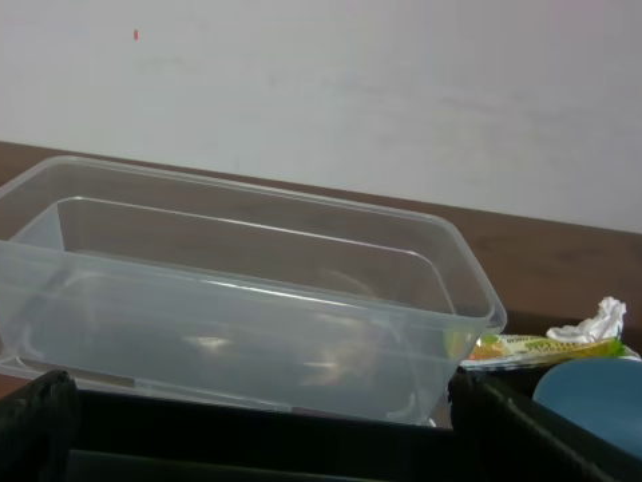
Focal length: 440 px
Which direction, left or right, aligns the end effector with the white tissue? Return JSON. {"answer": "right"}
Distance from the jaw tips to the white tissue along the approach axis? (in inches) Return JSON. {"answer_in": 8.2}
